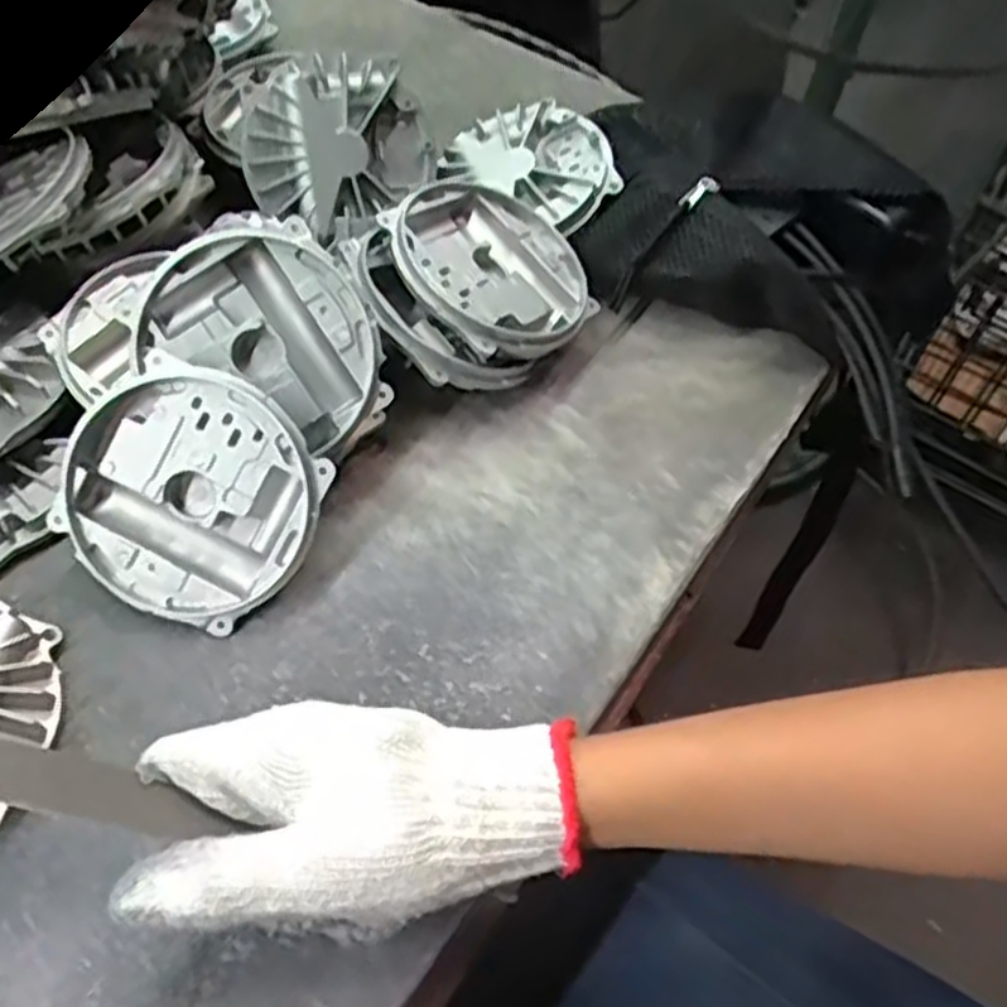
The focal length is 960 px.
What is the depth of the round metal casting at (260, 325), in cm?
45.0
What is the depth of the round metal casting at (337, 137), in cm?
55.2
